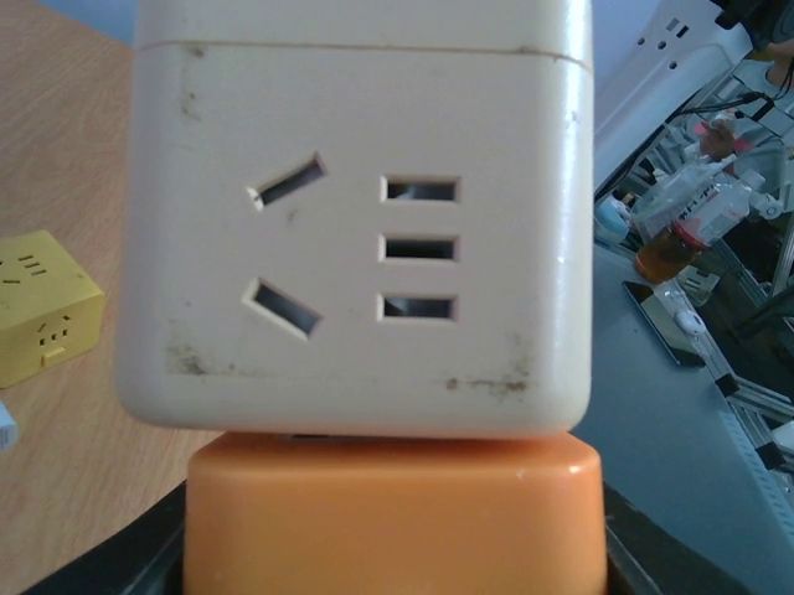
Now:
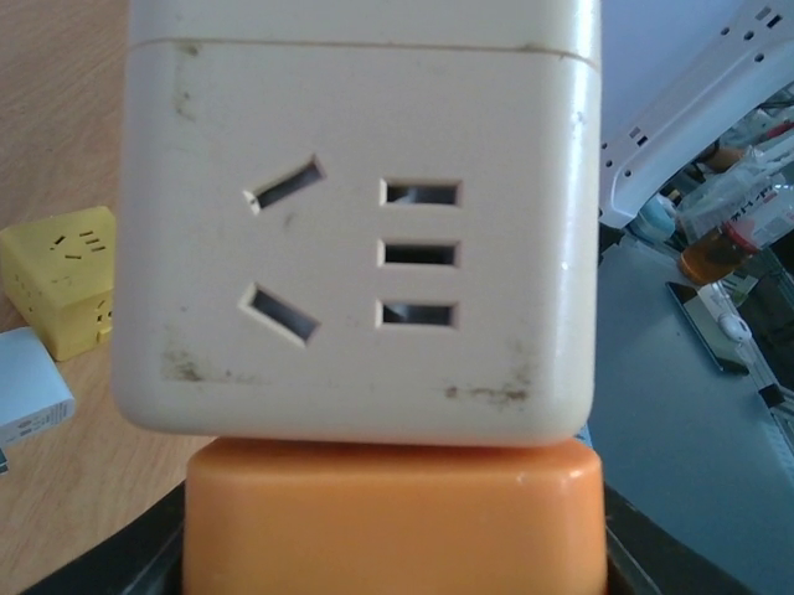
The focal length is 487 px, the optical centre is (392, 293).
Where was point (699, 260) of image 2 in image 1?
[652, 259]
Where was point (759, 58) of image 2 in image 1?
[673, 66]
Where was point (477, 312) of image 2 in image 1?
moved
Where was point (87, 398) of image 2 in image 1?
[31, 424]
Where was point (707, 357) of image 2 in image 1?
[664, 352]
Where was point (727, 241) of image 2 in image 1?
[677, 239]
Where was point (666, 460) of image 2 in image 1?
[627, 453]
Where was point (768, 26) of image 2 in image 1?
[678, 36]
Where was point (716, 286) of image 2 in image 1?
[671, 284]
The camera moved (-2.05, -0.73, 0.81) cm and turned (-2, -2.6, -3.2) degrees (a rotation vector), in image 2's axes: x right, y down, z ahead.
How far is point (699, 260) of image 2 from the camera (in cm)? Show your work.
Same point in image 1: (652, 259)
Lens distortion: small
Corrected for the turn = (652, 259) rotated by (2, 2.6, 3.2) degrees = (684, 256)
Shift in x = 684 − 699 = -15 px
Pixels from centre = 684 − 392 = 292 px
Depth = (focal length × move right − pixels from centre × move ahead) ÷ shift = (487 × (-2.05) − 292 × 0.81) ÷ (-15) = (-998.35 − 236.52) ÷ (-15) = -1234.87 ÷ (-15) = 82.3 cm
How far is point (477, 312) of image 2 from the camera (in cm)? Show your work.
Same point in image 1: it moved, so can't triangulate
Depth by eye ≈ 5.3 cm
